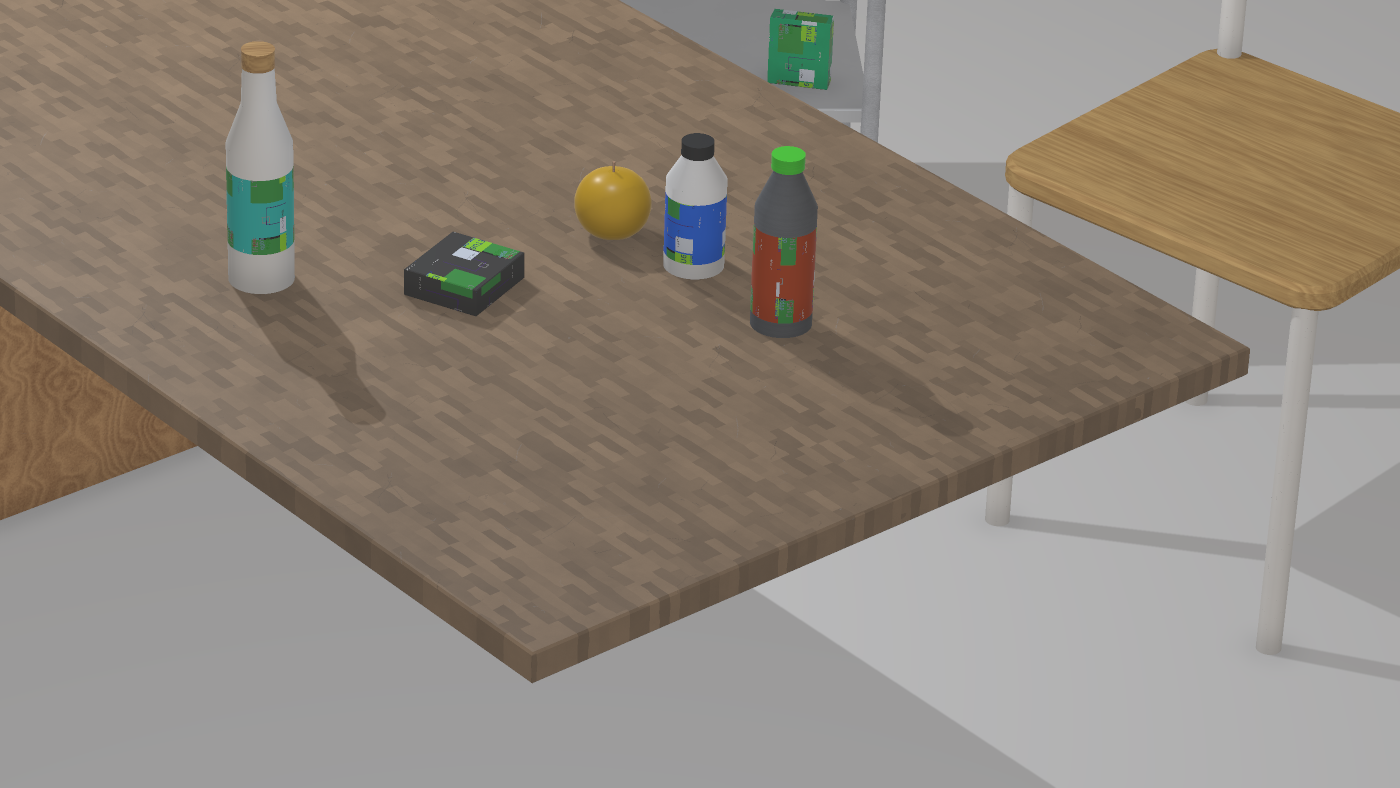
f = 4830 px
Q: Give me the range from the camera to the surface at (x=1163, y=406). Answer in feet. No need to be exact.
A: 14
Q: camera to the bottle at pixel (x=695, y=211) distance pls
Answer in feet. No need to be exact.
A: 14
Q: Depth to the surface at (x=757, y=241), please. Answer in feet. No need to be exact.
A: 14
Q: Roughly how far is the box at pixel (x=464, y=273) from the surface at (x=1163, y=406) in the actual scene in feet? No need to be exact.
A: 2
